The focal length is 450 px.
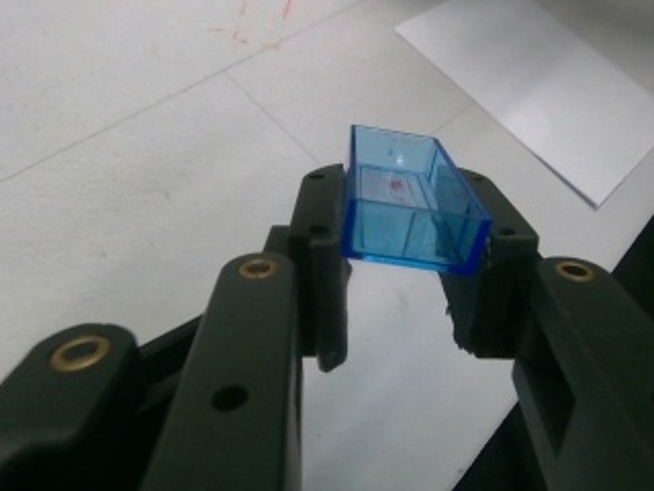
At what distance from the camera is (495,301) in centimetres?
8.6

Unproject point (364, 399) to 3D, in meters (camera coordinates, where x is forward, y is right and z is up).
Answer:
(0.162, 0.014, -0.057)

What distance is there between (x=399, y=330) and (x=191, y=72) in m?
0.157

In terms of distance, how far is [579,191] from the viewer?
0.711ft

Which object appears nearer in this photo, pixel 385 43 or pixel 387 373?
pixel 387 373

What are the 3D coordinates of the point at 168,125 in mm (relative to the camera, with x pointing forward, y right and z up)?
(204, -70, 54)

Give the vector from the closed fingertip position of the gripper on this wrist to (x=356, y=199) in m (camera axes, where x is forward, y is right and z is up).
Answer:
(-0.021, -0.007, 0.004)

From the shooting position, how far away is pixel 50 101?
20.2 centimetres

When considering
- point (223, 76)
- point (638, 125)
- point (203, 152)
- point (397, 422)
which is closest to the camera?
point (397, 422)

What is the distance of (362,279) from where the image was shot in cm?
18.3

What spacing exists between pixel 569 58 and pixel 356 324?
0.720ft

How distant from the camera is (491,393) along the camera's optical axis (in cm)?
16.9

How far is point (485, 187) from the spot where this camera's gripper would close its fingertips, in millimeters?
28

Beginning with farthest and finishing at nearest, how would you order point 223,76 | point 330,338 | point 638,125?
point 638,125
point 223,76
point 330,338

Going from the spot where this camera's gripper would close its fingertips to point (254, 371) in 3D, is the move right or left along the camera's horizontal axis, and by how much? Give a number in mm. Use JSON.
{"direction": "left", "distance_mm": 22}

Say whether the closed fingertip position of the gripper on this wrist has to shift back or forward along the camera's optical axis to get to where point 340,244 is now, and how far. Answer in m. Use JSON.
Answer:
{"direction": "back", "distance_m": 0.022}

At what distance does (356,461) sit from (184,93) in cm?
17.6

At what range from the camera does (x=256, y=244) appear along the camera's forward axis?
0.604 feet

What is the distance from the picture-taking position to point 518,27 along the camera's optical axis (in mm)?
268

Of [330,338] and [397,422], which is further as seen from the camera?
[397,422]

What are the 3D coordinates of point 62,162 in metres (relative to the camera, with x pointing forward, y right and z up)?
(0.190, -0.108, 0.034)

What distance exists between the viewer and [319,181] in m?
0.109

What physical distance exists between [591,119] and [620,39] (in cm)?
8.6

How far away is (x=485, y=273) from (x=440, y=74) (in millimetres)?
189

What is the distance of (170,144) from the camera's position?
20.0 centimetres
